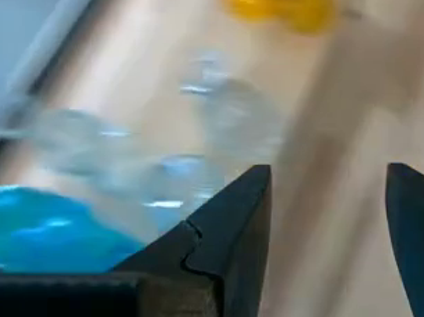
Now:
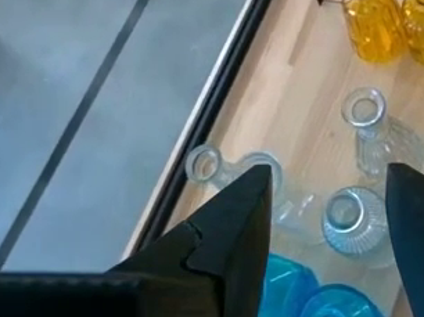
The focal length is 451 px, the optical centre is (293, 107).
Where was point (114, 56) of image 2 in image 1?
out of view
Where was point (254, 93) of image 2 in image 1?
[111, 38]
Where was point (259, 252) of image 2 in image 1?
on the gripper
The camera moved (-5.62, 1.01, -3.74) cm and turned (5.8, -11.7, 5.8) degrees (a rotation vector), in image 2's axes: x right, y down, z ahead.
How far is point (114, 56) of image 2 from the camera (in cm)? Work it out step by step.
In image 1: out of view, so can't triangulate
Depth by eye: about 204.9 cm
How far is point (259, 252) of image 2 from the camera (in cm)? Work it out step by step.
In image 1: it moves with the camera, so can't triangulate
Depth by eye: about 8.6 cm
